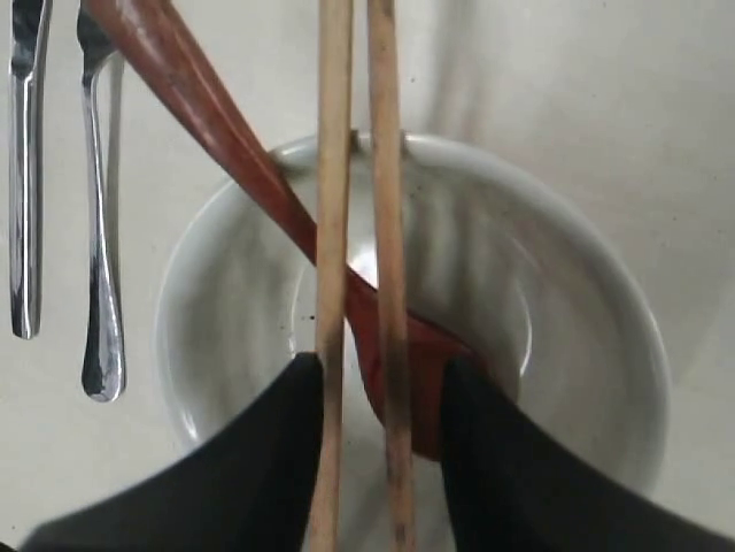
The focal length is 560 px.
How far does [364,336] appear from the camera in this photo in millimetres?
162

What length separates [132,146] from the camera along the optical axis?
206mm

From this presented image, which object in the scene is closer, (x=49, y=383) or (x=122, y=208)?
(x=122, y=208)

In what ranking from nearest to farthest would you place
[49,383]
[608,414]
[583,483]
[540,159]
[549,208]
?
[583,483]
[549,208]
[608,414]
[540,159]
[49,383]

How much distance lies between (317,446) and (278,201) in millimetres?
54

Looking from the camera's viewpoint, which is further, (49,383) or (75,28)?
(49,383)

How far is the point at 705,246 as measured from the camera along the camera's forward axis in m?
0.15

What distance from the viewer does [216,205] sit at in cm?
14.0

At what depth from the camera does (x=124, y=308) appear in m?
0.23

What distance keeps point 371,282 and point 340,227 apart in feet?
0.19

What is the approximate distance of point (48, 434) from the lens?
0.26 metres

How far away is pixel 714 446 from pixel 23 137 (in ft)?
0.85

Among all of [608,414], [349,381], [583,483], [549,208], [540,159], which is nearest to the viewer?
[583,483]

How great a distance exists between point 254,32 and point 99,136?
74mm

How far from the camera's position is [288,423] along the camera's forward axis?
86 millimetres

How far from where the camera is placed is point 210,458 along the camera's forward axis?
0.07 metres

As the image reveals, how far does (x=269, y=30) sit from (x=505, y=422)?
0.466ft

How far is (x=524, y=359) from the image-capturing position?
0.17 metres

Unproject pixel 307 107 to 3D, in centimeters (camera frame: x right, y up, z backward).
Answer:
(-1.9, 4.7, -18.1)

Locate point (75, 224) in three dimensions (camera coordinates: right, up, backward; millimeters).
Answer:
(-114, 11, -224)

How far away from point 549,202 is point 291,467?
0.07 m

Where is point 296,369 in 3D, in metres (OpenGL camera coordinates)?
(-0.013, -0.021, -0.105)

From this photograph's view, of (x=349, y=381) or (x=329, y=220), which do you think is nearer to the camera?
(x=329, y=220)
